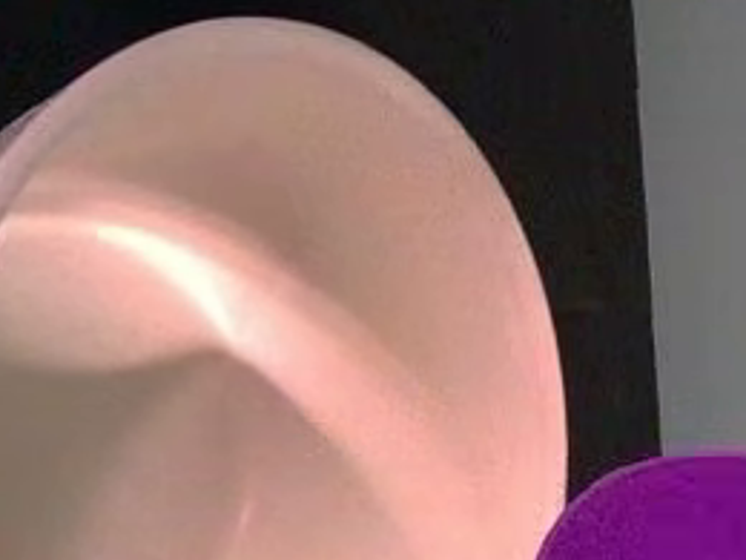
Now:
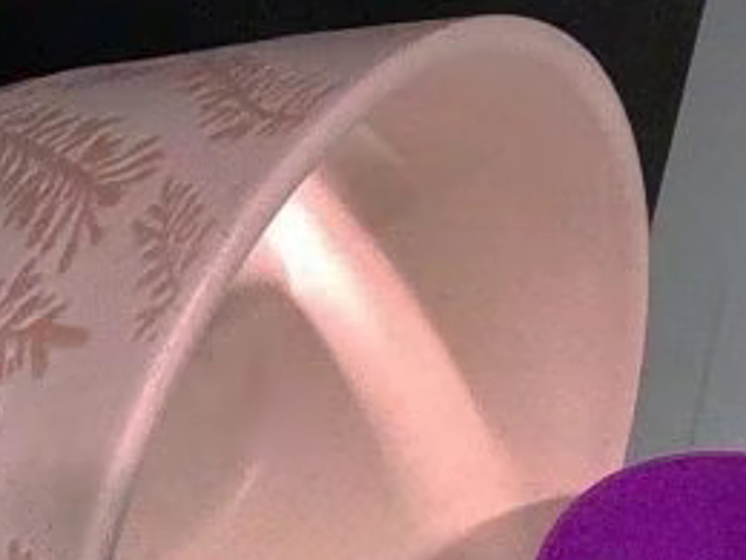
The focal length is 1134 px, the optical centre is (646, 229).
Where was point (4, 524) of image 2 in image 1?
out of view
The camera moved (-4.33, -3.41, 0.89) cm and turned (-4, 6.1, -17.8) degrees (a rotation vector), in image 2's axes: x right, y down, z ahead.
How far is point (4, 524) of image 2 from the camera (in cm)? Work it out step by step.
In image 1: out of view, so can't triangulate
Depth by eye ≈ 10.3 cm
